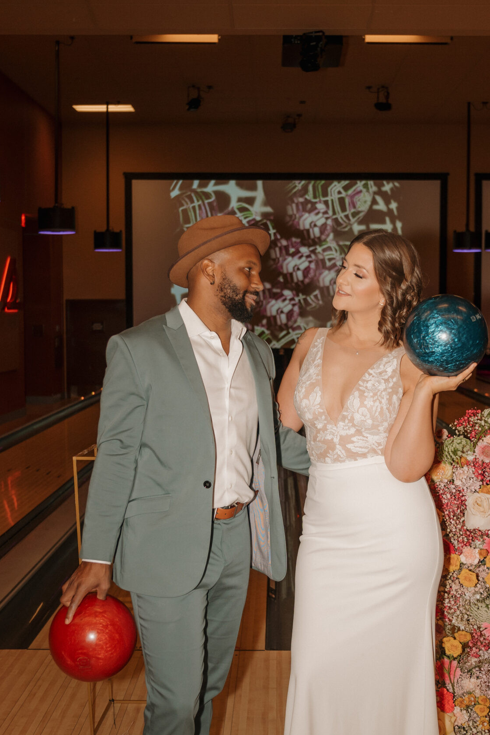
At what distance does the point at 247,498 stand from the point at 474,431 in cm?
78

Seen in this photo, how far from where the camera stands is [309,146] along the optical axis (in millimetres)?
13022

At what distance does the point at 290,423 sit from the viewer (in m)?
2.05

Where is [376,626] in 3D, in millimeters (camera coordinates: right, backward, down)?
(280, -1774, 553)

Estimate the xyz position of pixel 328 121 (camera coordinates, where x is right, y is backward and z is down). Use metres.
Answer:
(1.24, -12.71, -3.64)

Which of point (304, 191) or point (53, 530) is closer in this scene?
point (53, 530)

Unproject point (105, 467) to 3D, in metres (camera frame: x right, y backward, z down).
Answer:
(-0.29, -1.74, 0.21)

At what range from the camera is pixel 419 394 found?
5.43ft

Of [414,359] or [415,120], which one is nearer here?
[414,359]

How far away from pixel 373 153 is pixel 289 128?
1.41 meters

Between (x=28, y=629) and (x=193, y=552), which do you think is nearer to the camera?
(x=193, y=552)

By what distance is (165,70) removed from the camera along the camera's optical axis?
9882 millimetres

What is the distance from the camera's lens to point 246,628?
346 cm

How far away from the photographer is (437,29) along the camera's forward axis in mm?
5376

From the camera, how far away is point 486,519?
2170 millimetres

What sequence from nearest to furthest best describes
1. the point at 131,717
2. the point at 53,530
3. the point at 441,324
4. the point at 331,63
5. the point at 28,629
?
the point at 441,324
the point at 131,717
the point at 28,629
the point at 53,530
the point at 331,63

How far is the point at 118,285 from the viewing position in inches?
518

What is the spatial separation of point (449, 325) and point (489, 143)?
1225 cm

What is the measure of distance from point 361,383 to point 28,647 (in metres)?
2.07

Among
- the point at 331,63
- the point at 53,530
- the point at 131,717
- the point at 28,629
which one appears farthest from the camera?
the point at 331,63

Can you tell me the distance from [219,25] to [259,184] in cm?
770

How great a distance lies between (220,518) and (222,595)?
0.19 meters

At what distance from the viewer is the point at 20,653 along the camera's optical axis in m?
3.13
